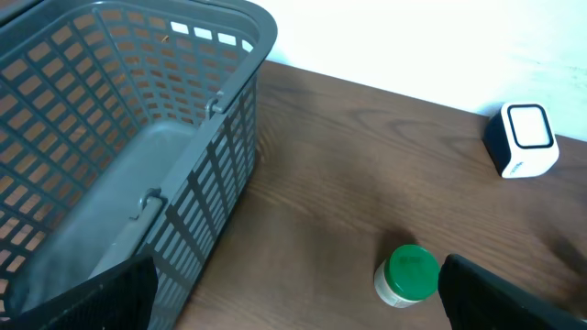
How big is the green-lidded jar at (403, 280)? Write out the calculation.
Actual size ≈ 9.4 cm
Edges: (383, 300), (432, 255)
Size in the image = √((432 - 383)² + (300 - 255)²) = 67 px
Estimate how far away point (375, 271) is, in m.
0.455
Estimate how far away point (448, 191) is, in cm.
53.5
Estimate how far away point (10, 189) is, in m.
0.368
